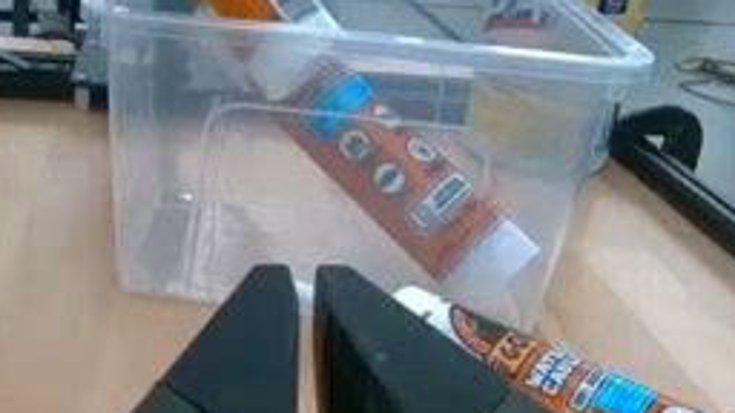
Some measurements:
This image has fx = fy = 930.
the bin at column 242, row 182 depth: 428 mm.
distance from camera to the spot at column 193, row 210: 435 mm.
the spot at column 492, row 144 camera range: 414 mm.
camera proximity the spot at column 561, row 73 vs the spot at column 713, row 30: The spot at column 561, row 73.
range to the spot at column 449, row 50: 389 mm.
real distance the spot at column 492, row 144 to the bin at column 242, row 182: 112 mm.
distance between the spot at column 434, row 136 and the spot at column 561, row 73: 57 mm.
